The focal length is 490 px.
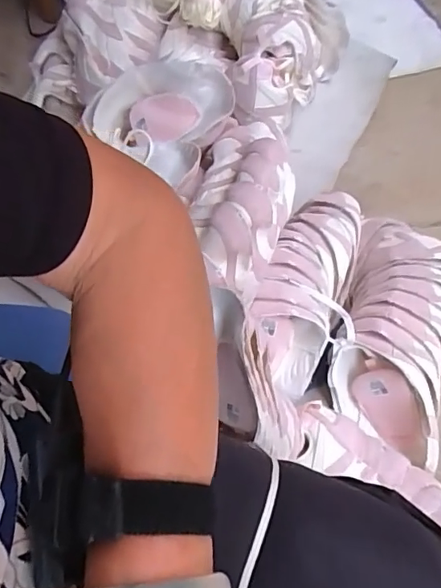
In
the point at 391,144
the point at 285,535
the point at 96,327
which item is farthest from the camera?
the point at 391,144

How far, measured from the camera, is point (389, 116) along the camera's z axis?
1.15 meters

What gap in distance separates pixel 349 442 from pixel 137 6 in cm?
88.8

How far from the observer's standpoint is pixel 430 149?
1084 millimetres

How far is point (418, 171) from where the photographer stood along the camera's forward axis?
3.424ft

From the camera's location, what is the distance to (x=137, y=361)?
20.9cm

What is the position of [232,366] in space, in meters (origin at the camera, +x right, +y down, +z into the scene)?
(0.014, 0.088, 0.602)

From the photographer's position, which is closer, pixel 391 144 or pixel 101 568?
pixel 101 568

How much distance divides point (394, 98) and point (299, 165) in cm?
31.6

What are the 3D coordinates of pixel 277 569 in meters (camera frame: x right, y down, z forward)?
(0.034, 0.169, 0.308)

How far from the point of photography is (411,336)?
0.71 metres

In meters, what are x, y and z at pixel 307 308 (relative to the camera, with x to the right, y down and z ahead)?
(0.122, 0.020, 0.716)

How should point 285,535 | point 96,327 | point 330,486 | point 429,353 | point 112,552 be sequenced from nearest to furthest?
point 112,552 < point 96,327 < point 285,535 < point 330,486 < point 429,353

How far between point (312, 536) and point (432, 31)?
4.653 ft

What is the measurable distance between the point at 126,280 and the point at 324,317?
0.55 metres

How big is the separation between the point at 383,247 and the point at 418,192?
271mm

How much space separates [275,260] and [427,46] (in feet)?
3.13

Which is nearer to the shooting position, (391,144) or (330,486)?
(330,486)

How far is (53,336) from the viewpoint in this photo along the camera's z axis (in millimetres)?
583

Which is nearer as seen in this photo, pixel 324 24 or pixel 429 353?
pixel 429 353

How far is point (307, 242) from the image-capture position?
0.79 metres

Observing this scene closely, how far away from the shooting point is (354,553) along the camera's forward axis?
0.31 meters

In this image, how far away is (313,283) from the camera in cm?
73.2
